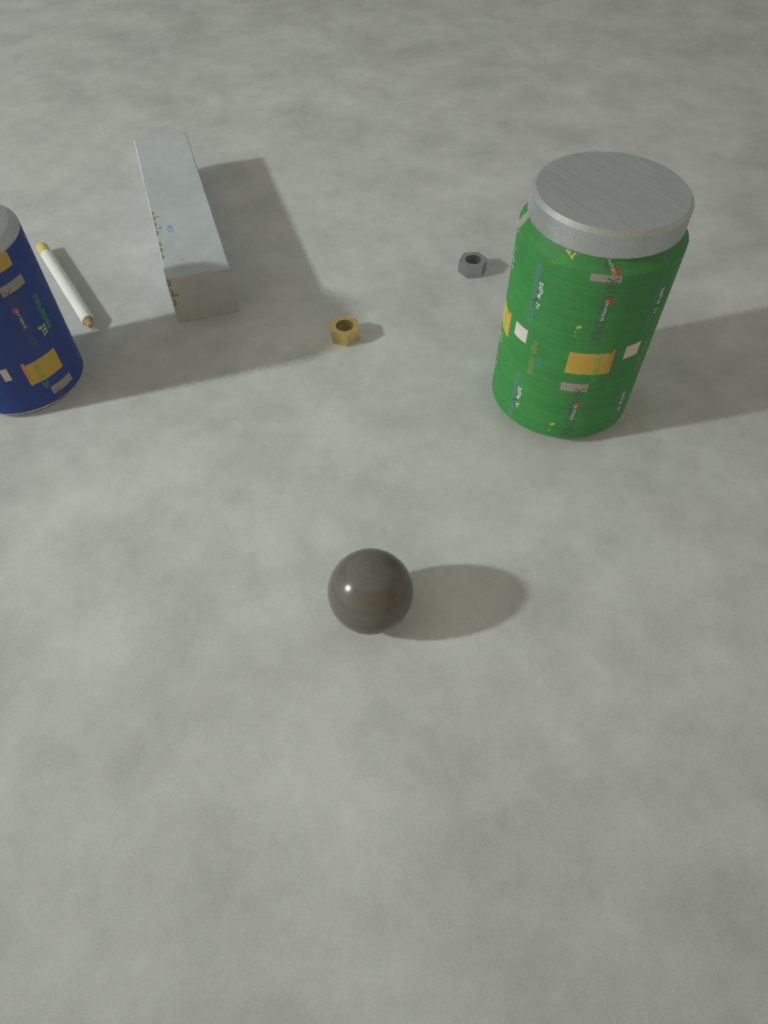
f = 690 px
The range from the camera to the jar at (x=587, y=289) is 34.0 cm.
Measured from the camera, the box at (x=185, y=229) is 50.7 cm away.
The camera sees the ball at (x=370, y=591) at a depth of 32.0 cm.
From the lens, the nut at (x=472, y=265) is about 52.4 cm away.
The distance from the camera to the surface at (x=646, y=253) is 32.8 cm.
